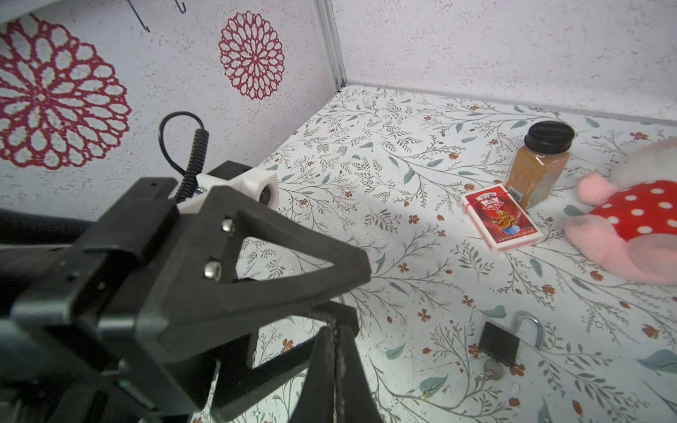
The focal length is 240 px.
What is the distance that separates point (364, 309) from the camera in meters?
0.312

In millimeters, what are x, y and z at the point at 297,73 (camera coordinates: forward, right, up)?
(670, -111, 351)

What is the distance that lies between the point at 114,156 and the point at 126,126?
0.058 metres

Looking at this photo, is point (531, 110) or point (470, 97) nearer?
point (531, 110)

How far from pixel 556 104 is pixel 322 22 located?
589 mm

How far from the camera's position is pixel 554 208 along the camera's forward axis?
32.6 cm

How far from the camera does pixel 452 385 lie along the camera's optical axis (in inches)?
9.61

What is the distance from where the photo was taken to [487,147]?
42.4 centimetres

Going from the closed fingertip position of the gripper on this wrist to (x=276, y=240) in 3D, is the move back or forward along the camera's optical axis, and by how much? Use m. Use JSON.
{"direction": "forward", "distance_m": 0.022}

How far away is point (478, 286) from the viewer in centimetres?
29.4

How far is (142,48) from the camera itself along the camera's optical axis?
0.421 m

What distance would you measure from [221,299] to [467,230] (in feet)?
1.132

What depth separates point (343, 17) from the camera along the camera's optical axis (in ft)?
2.094

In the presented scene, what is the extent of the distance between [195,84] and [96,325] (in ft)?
1.831

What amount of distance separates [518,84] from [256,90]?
59.1 cm

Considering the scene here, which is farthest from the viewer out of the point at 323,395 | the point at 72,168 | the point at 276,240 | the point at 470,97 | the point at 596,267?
the point at 470,97

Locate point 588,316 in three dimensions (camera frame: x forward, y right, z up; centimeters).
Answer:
(24.9, 26.6, -10.9)

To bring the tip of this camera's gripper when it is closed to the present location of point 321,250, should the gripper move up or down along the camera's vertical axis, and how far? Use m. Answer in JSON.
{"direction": "up", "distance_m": 0.031}

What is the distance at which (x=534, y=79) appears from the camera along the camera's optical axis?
0.467m

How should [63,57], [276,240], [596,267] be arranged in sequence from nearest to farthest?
[276,240]
[596,267]
[63,57]

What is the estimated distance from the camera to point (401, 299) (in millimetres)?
308

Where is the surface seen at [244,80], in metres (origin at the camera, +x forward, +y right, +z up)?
(0.570, -0.221, 0.282)

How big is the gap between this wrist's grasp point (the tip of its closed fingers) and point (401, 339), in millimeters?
224

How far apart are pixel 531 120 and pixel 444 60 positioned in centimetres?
23.0

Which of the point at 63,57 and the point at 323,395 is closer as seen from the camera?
the point at 323,395

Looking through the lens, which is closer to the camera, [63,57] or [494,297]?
[494,297]

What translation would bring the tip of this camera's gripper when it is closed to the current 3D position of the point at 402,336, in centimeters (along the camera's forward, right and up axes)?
(18.8, 7.9, -9.6)
